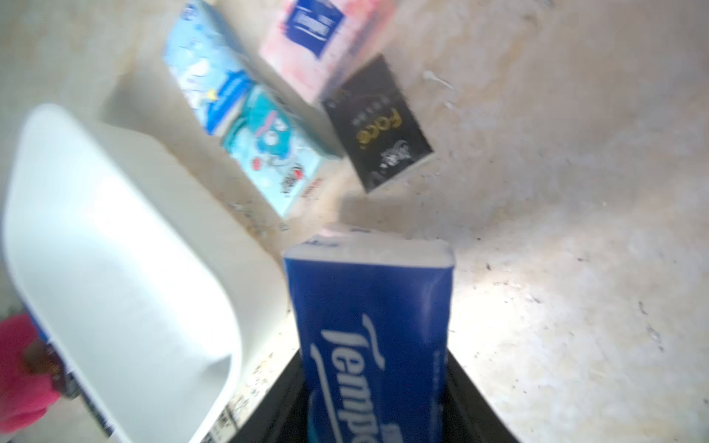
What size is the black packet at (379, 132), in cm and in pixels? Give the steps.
True size ≈ 5.9 cm
Opposite edges: (350, 77), (400, 172)
Size in pixels = √((400 − 350)² + (172 − 77)²) = 107 px
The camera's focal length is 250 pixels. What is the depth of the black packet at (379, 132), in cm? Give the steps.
Depth = focal length × true size ÷ size in pixels = 250 × 5.9 ÷ 107 = 13.8 cm
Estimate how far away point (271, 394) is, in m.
0.07
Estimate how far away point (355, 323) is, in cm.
6.4
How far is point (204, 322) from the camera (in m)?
0.24
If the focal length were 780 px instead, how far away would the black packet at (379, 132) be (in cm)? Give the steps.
Depth = focal length × true size ÷ size in pixels = 780 × 5.9 ÷ 107 = 43.0 cm
